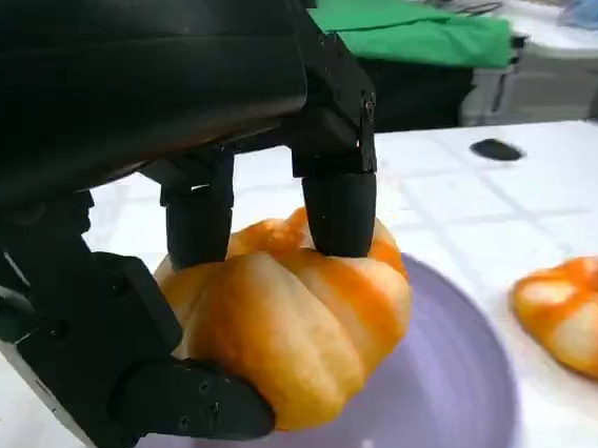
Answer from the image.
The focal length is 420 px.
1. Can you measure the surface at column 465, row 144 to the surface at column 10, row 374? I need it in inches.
roughly 19.0 inches
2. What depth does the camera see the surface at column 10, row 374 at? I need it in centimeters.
roughly 22.5 centimeters
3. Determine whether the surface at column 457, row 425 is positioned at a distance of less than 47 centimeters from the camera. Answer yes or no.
yes
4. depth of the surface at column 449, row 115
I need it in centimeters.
roughly 69.1 centimeters
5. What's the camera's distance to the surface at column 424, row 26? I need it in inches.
roughly 25.6 inches
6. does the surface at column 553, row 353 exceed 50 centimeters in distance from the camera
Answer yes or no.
no
